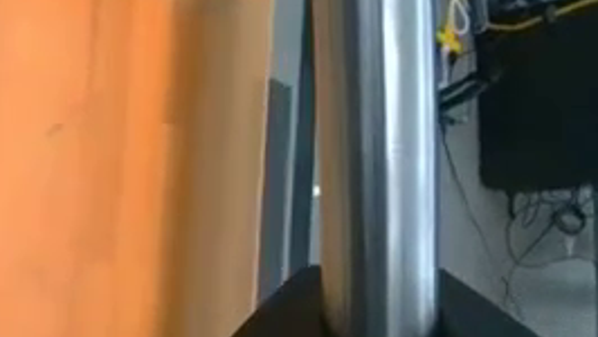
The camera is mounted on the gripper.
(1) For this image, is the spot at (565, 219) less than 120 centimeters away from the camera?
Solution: Nope
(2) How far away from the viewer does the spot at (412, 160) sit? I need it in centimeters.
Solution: 8.3 centimeters
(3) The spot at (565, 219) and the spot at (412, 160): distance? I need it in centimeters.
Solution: 300.4 centimeters
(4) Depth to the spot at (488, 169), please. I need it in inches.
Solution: 97.1 inches
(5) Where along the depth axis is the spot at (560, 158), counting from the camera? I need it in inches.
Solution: 90.5 inches
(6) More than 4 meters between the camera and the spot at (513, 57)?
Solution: Nope
